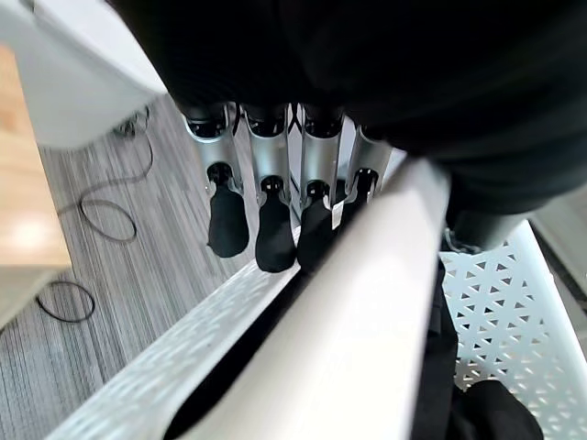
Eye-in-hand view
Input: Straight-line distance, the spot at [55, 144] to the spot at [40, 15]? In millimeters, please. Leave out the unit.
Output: 425
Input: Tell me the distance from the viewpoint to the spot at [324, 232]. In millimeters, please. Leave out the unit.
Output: 108
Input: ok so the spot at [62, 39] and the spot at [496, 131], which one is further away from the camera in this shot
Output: spot at [62, 39]
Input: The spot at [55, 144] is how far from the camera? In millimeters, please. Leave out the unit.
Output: 899
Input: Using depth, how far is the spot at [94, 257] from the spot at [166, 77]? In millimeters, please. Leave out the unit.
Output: 983
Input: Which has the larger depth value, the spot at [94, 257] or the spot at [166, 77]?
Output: spot at [94, 257]
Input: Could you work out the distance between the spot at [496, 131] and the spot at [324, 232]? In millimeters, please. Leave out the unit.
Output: 62
